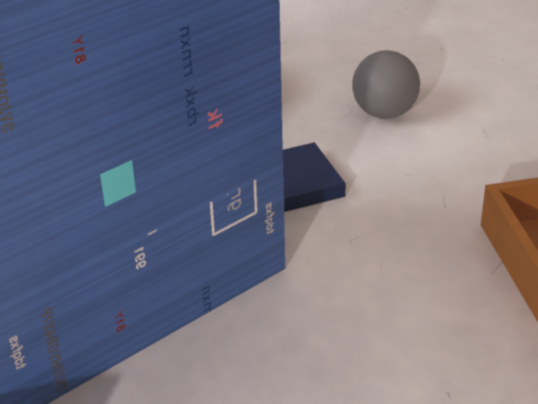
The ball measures four centimetres across.
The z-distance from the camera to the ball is sixty-four centimetres.
